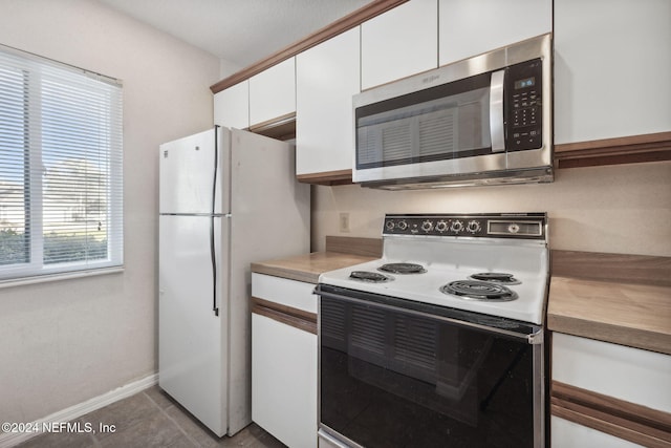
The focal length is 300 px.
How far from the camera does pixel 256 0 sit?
1.86 m

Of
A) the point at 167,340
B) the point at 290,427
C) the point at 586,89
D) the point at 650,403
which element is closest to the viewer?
the point at 650,403

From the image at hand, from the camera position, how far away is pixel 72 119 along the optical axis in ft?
5.95

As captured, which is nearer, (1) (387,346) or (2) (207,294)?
(1) (387,346)

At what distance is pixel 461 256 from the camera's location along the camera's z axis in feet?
5.03

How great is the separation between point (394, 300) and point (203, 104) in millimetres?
2258

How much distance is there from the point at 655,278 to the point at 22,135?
3.07 metres

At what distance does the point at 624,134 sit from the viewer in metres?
1.00

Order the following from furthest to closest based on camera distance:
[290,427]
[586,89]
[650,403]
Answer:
[290,427], [586,89], [650,403]

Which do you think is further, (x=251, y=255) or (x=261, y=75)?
(x=261, y=75)

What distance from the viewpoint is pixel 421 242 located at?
1672 mm

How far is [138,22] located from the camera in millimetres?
2084

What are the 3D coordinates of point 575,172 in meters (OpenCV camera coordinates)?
(1.07, -0.23, 1.35)

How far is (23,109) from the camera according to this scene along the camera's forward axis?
1645mm

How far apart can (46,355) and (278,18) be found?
8.21 feet

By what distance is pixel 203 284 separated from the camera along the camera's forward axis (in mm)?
1701

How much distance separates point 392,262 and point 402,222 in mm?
236

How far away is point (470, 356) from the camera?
0.96m

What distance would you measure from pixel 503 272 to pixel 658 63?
90 cm

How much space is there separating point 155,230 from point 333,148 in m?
1.46

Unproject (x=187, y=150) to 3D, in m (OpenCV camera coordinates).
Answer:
(-0.89, -0.44, 1.82)

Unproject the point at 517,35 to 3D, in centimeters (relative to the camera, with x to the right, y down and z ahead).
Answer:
(70, -72, 116)

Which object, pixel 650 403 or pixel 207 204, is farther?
pixel 207 204
